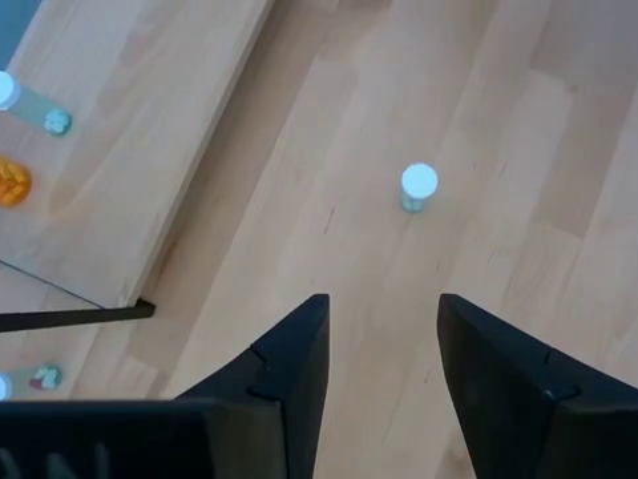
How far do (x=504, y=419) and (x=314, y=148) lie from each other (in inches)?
13.76

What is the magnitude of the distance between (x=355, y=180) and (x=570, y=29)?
24.3 centimetres

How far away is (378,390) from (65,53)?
401mm

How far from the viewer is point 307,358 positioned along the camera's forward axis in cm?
7.5

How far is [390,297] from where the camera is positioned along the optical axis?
0.367 meters

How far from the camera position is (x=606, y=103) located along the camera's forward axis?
36.7 centimetres

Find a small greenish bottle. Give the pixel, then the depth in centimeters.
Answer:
(418, 186), 31.8 centimeters

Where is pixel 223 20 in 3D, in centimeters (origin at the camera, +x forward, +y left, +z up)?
(37.6, 8.1, 18.9)

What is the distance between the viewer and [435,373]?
353 millimetres

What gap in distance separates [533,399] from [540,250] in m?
0.338

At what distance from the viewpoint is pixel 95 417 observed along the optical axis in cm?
3.6

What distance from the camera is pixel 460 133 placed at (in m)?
0.381

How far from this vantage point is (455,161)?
1.239 feet

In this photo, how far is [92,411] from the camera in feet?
0.117

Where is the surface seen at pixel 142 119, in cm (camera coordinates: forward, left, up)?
(37.2, 14.8, 10.2)

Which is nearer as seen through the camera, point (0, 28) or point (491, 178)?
point (491, 178)

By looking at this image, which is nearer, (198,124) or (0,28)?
(198,124)

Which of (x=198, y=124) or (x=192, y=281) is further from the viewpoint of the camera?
(x=192, y=281)
